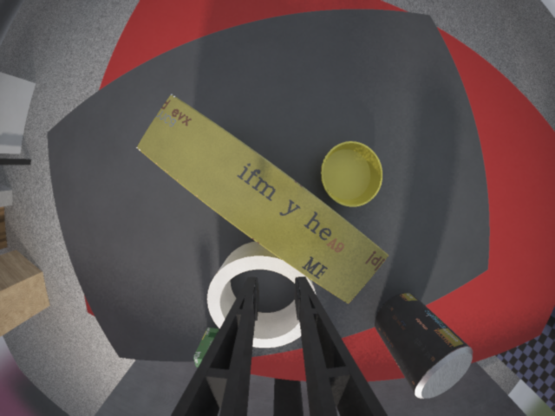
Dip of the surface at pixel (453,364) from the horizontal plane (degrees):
0
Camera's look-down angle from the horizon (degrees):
83
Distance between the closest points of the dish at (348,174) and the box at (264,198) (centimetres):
1.1
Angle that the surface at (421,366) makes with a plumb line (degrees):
0
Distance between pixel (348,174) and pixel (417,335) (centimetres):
17.3
